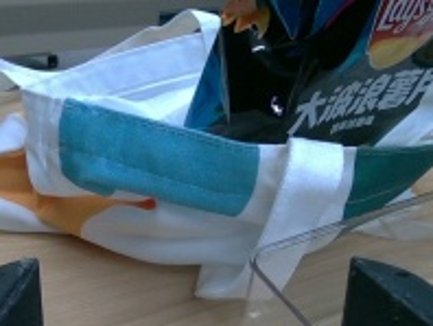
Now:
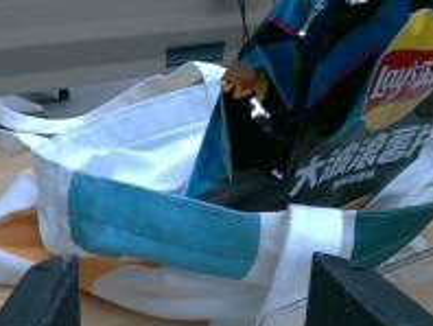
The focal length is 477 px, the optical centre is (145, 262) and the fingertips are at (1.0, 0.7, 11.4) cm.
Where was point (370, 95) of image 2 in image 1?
[377, 26]
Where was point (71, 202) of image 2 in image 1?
[62, 131]
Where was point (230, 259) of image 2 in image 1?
[227, 193]
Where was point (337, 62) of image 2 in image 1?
out of view
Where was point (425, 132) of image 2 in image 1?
[427, 77]
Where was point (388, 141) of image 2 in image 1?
[390, 84]
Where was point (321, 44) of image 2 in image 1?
out of view
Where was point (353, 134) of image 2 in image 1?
[356, 71]
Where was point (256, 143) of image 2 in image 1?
[256, 80]
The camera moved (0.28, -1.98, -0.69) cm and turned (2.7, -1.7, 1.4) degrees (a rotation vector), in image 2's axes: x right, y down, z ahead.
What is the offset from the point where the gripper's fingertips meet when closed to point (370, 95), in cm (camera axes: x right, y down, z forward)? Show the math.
Same point in image 1: (377, 26)
Lens distortion: small
With the camera's turn undone = (377, 26) rotated by (-2.7, 1.7, -1.4) degrees = (384, 44)
Disparity in y = 44 - 95 = -51 px
Pixels from centre = 44 - 262 = -218 px
Depth = (focal length * move down - pixels from centre * move ahead) / disparity = (477 * (-1.98) - (-218) * (-0.69)) / (-51) = (-944.46 - 150.42) / (-51) = -1094.88 / (-51) = 21.5 cm
Right of the camera: about 10.2 cm
Down from the camera: about -7.6 cm
From the fingertips = (right, down, depth) - fingertips = (10.2, -7.6, 21.5) - (1.0, 0.7, 11.4) = (9.2, -8.3, 10.1) cm
Between the fingers? no
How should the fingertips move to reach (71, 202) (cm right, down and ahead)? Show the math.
Same point in image 1: (62, 131)
Lens distortion: small
With the camera's turn undone = (62, 131) rotated by (-2.7, 1.7, -1.4) degrees = (75, 157)
Disparity in y = 157 - 202 = -45 px
Pixels from centre = 157 - 262 = -105 px
Depth = (focal length * move down - pixels from centre * move ahead) / disparity = (477 * (-1.98) - (-105) * (-0.69)) / (-45) = (-944.46 - 72.45) / (-45) = -1016.91 / (-45) = 22.6 cm
Right of the camera = (x - centre x) * depth / focal length = (71 - 145) * 22.6 / 477 = -3.5 cm
Down from the camera = (y - centre y) * depth / focal length = (202 - 262) * 22.6 / 477 = -2.8 cm
From the fingertips = (right, down, depth) - fingertips = (-3.5, -2.8, 22.6) - (1.0, 0.7, 11.4) = (-4.5, -3.5, 11.2) cm
Between the fingers? no
